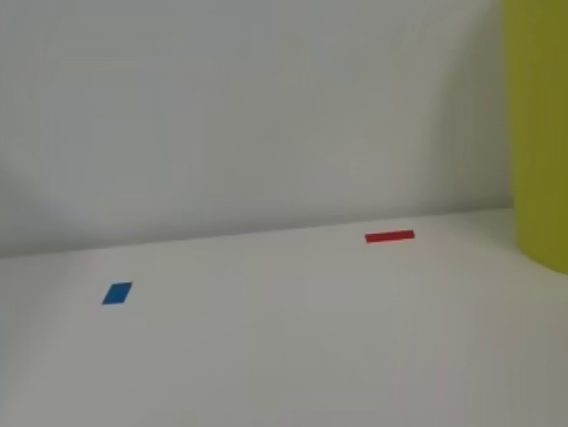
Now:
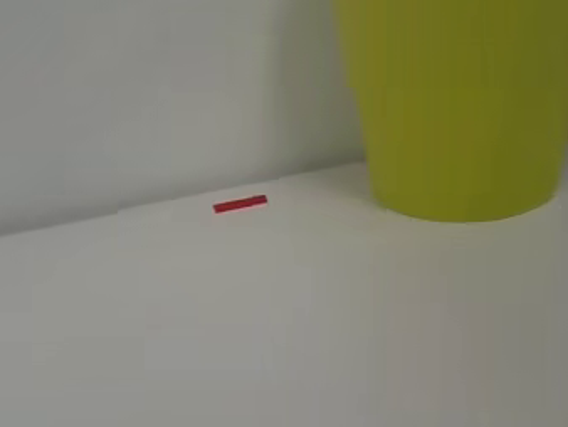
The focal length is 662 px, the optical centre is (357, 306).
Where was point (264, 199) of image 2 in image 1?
[412, 234]
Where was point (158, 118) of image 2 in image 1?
[328, 151]
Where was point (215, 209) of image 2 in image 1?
[366, 238]
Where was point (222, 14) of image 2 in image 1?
[399, 64]
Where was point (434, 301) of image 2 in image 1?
[562, 354]
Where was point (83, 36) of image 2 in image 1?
[275, 75]
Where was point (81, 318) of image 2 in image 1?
[241, 322]
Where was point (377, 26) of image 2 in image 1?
[542, 90]
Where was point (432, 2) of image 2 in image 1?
out of view
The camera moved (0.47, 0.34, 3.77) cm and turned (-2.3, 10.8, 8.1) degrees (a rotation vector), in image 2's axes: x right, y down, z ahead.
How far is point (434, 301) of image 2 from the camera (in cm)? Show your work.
Same point in image 1: (562, 354)
Lens distortion: small
Corrected for the turn = (562, 354) rotated by (2.3, -10.8, -8.1) degrees = (434, 306)
Disparity in y = 306 - 301 = 5 px, too small to triangulate
Estimated depth ≈ 41.4 cm
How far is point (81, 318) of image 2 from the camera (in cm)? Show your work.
Same point in image 1: (241, 322)
Lens distortion: small
Corrected for the turn = (241, 322) rotated by (2.3, -10.8, -8.1) degrees = (109, 322)
Disparity in x = 109 - 81 = 28 px
Pixels from centre = 109 - 357 = -248 px
Depth = (focal length × move right - pixels from centre × move ahead) / disparity = (662 × 0.47 - (-248) × 3.77) / 28 = (311.14 - (-934.96)) / 28 = 1246.1 / 28 = 44.5 cm
